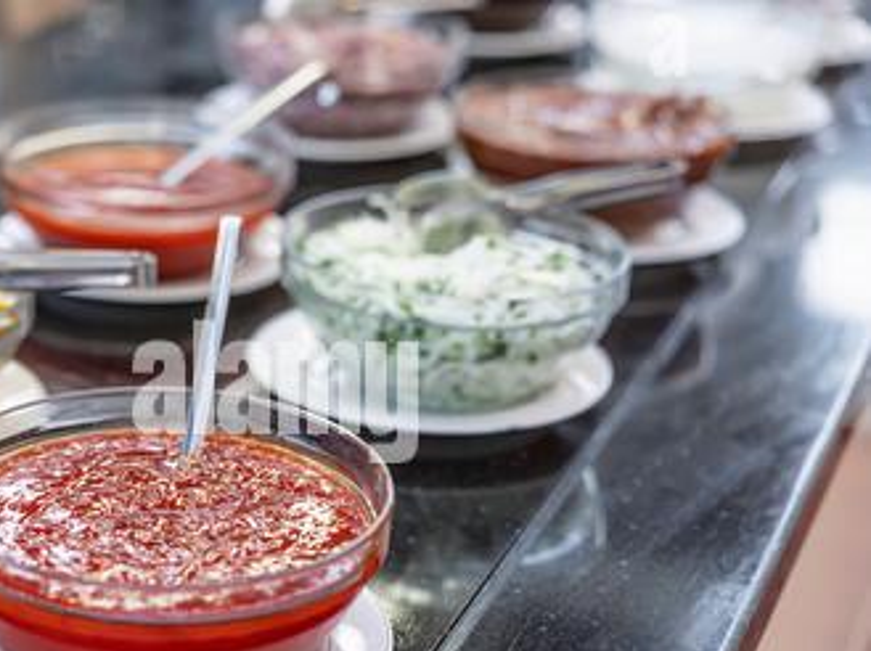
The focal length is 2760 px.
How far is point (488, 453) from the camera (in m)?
1.41
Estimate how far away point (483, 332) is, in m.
1.40
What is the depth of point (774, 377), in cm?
152.7
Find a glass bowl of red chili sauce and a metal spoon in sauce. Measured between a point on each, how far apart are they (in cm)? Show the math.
Glass bowl of red chili sauce: at (160, 538), depth ≈ 114.6 cm
Metal spoon in sauce: at (213, 337), depth ≈ 122.3 cm
Gap in the image plane ≈ 8.8 cm
Depth gap = 122.3 - 114.6 = 7.7 cm
Distance = √(gap in the image plane² + depth gap²) = √(8.8² + 7.7²) = 11.7 cm
